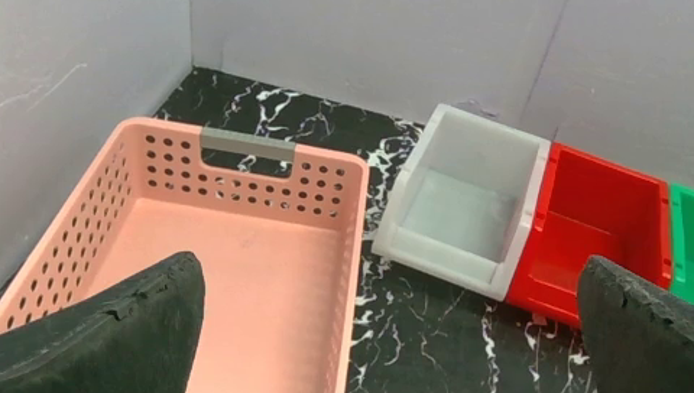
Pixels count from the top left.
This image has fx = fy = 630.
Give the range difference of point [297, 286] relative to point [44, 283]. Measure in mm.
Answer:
102
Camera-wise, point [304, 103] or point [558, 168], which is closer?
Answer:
point [558, 168]
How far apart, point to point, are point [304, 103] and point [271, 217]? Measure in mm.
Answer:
207
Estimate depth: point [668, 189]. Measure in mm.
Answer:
572
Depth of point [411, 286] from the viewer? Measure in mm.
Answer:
545
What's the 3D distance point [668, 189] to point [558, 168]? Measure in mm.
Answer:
105
